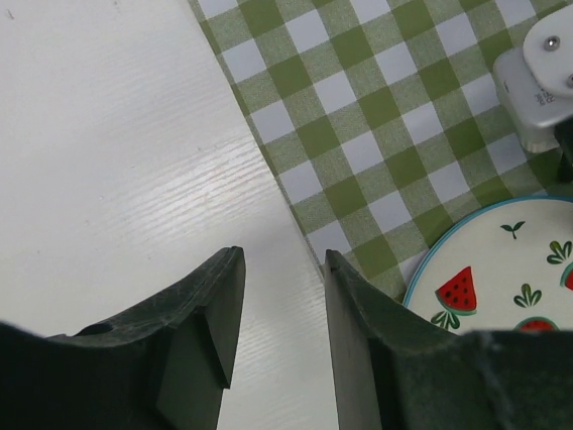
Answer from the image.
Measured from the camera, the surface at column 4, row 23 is 10.8 inches away.
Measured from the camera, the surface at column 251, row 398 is 11.5 inches away.
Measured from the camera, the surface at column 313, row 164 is 11.2 inches away.
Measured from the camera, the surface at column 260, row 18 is 11.0 inches away.
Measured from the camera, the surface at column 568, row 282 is 11.4 inches away.
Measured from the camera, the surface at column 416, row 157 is 11.3 inches away.
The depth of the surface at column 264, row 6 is 11.0 inches.
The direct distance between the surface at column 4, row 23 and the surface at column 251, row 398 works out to 12.5 inches.
